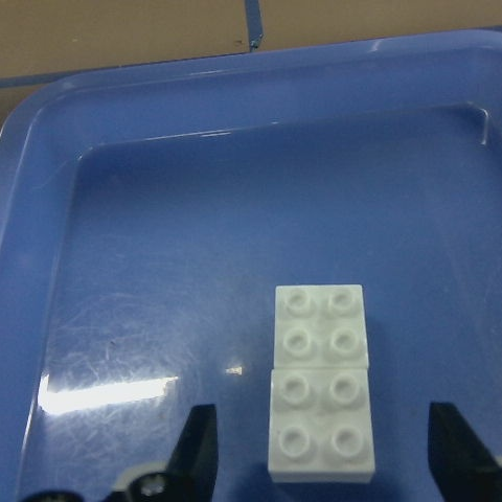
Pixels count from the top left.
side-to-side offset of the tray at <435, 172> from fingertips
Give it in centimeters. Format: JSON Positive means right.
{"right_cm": 6}
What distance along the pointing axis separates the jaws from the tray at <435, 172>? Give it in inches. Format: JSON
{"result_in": 3}
